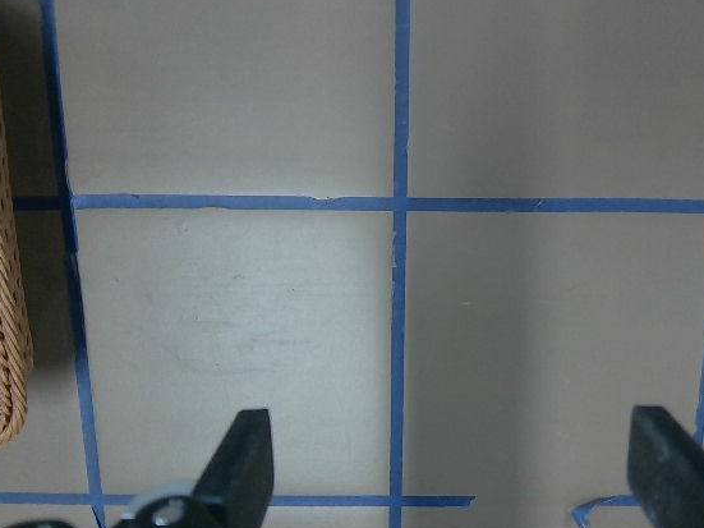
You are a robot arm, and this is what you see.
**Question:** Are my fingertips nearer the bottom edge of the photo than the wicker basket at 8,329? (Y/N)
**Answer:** Y

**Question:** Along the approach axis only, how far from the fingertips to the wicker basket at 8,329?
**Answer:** about 210 mm

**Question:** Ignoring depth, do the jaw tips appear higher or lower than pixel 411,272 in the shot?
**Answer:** lower

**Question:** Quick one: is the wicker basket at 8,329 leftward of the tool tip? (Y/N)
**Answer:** Y

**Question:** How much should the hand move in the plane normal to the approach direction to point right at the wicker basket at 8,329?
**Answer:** left: 270 mm / down: 40 mm

